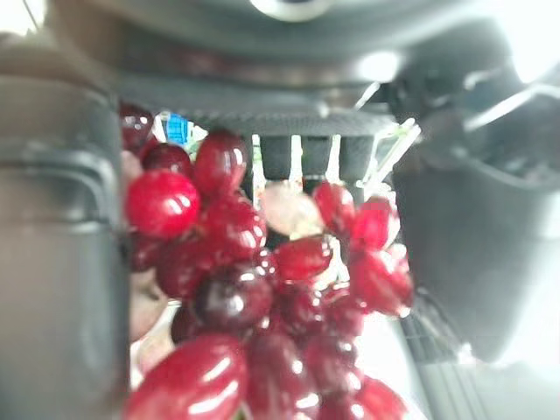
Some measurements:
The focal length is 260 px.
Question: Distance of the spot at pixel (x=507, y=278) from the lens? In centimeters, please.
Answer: 6.5cm.

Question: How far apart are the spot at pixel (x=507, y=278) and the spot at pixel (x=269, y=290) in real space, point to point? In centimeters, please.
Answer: 6.5cm.

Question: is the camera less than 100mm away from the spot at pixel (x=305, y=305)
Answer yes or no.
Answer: Yes.

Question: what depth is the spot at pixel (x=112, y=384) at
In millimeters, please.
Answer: 65mm.

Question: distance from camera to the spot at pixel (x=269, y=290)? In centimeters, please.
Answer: 8.7cm.

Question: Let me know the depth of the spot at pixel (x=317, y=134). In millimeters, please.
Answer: 92mm.

